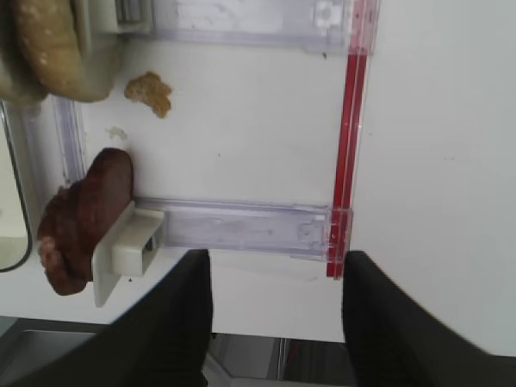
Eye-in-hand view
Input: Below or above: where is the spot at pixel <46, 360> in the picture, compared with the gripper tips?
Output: In the picture, the spot at pixel <46, 360> is below the gripper tips.
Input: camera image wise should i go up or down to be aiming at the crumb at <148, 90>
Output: To line up on the crumb at <148, 90>, the camera view shows the gripper should go up.
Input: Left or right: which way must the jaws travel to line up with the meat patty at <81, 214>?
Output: In this image, the meat patty at <81, 214> sits on the gripper's left.
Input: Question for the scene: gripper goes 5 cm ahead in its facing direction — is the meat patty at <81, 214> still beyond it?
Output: yes
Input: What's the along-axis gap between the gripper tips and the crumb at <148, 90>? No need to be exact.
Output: The approach-axis offset between the TCP and the crumb at <148, 90> is 14 cm.
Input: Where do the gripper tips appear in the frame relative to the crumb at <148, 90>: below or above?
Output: The gripper tips appear below the crumb at <148, 90> in the frame.
